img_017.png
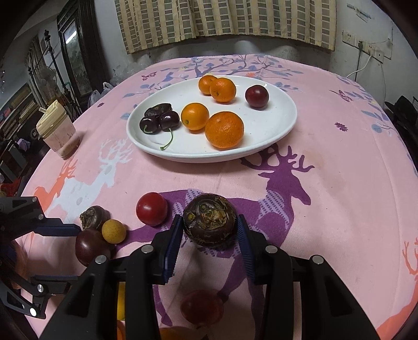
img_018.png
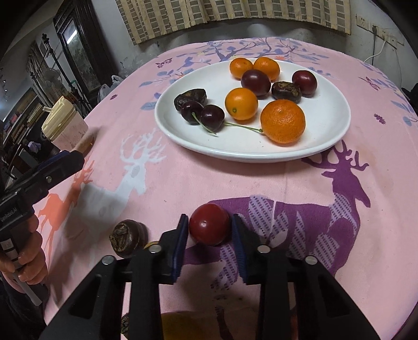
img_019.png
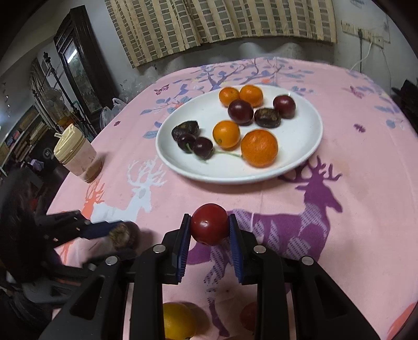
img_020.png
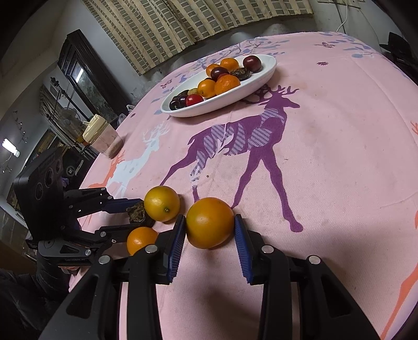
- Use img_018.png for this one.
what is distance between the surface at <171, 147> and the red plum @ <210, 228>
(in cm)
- Roughly 11.4 centimeters
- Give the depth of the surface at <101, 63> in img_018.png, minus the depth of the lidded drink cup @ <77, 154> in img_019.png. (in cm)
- 66.5 centimeters
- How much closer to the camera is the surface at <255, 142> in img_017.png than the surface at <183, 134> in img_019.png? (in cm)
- 3.7 centimeters
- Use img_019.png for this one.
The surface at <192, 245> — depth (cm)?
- Roughly 16.0 centimeters
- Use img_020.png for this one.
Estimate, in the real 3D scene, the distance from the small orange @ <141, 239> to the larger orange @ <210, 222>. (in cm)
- Roughly 7.0 centimeters
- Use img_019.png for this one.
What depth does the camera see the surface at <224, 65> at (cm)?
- Roughly 49.5 centimeters
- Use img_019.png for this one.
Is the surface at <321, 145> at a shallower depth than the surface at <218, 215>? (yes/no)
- No
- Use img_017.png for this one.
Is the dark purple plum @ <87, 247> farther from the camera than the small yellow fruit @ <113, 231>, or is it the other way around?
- The small yellow fruit
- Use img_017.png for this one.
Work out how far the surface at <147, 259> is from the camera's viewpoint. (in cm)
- Roughly 7.0 centimeters
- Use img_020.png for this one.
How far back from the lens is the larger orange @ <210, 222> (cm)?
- Roughly 10.6 centimeters
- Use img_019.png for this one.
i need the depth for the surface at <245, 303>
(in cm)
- Roughly 11.0 centimeters
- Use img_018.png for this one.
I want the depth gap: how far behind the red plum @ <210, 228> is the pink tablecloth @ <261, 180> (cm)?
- Roughly 2.9 centimeters
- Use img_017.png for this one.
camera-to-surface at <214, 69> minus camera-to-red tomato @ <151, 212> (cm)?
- Roughly 24.7 centimeters
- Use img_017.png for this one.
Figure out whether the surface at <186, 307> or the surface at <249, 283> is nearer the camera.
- The surface at <186, 307>
